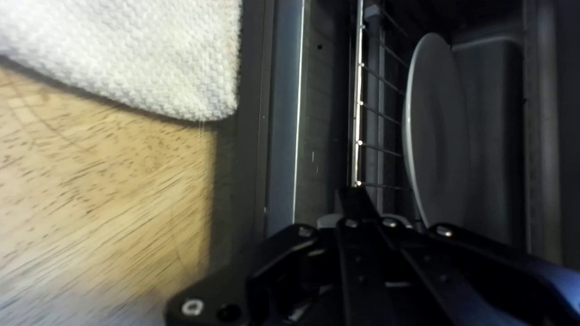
<question>How far is point (77, 97) from where the picture was taken?
(a) 0.344 metres
(b) 0.232 metres
(c) 0.509 metres
(d) 0.156 metres</question>
<answer>(d)</answer>
<question>Need depth of point (182, 304) from the camera.
(a) 0.294 metres
(b) 0.086 metres
(c) 0.159 metres</question>
<answer>(b)</answer>
<question>Which lies at a shorter distance from the camera: point (542, 54) or point (66, 64)?
(a) point (542, 54)
(b) point (66, 64)</question>
<answer>(b)</answer>
